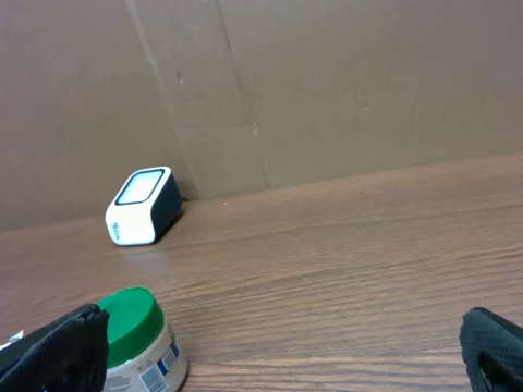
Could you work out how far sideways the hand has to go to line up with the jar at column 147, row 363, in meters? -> About 0.115 m to the left.
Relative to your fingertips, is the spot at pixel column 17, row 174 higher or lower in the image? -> In the image, the spot at pixel column 17, row 174 appears higher than the fingertips.
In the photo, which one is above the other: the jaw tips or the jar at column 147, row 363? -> In the photo, the jaw tips are above the jar at column 147, row 363.
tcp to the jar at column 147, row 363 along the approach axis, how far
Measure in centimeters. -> Estimated 12.3 cm.
